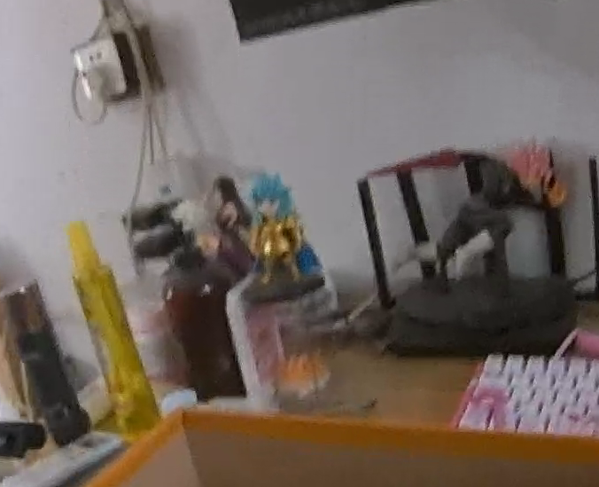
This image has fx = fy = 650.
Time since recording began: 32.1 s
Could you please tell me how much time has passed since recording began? 32.1 seconds
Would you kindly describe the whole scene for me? This is a slightly blurry view of a cluttered desk against a pale wall, with an outlet and cables at the upper left. On the desk are a yellow bottle-like object, a dark brown bottle, some figurines, a dark sculpted piece on a base and a pink and white keyboard. An orange-edged box is in the foreground.
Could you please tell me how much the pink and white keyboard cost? I'm sorry, but the photo doesn't show what the keyboard cost.
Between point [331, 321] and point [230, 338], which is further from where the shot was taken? Point [331, 321].
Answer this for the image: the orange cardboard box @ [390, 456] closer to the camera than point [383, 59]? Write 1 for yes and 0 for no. 1
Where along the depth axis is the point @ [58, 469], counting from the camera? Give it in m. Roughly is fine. 0.52 m.
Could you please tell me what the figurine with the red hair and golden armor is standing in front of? Its hair is actually blue, and it's in front of a pale wall.
